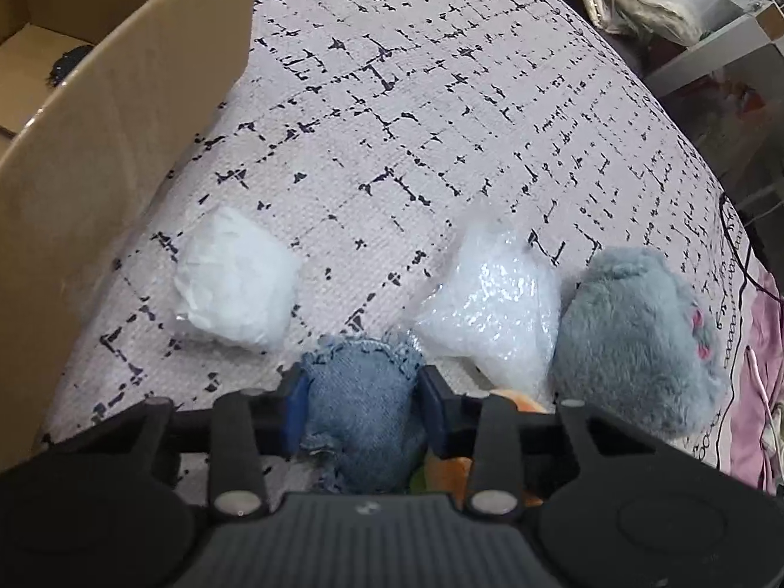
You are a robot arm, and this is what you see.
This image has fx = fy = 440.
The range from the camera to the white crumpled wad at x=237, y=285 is 13.7 centimetres.
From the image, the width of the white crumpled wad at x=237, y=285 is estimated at 4.2 centimetres.
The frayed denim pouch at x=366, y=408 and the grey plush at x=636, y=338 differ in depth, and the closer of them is the frayed denim pouch.
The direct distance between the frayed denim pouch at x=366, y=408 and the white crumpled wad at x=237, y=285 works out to 5.7 centimetres.
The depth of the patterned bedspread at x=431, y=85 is 24.9 centimetres.
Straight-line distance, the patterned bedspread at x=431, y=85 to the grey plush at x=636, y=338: 18.4 centimetres.
